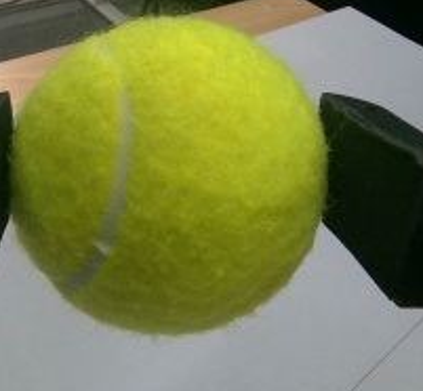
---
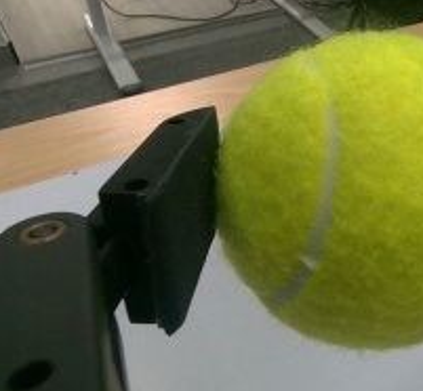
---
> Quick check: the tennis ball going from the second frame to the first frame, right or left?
left
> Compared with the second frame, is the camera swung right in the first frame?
yes
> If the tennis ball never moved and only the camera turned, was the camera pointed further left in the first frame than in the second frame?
no
